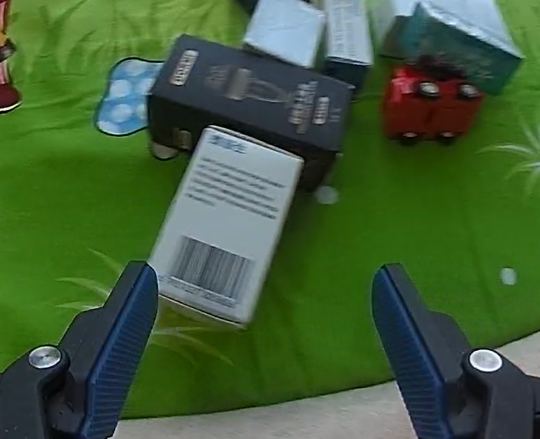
I'd like the distance from the camera to the black box located at (x=252, y=105). I need it in millimetres. No need to be exact. Answer in a sentence. Answer: It's 179 millimetres away.
farther from camera: pixel (x=166, y=420) than pixel (x=100, y=2)? Write 1 for yes and 0 for no. Answer: 0
Looking at this photo, is the white barcode box located at (x=223, y=225) or pixel (x=396, y=247) farther from where the picture was taken? Answer in a sentence. Answer: Pixel (x=396, y=247) is further.
Would you say pixel (x=240, y=282) sits under 280 millimetres away from the camera? Write 1 for yes and 0 for no. Answer: 1
What's the z-distance of pixel (x=509, y=52) from the camera? I need it in millimetres. No need to be exact. Tell me briefly. Answer: Around 215 millimetres.
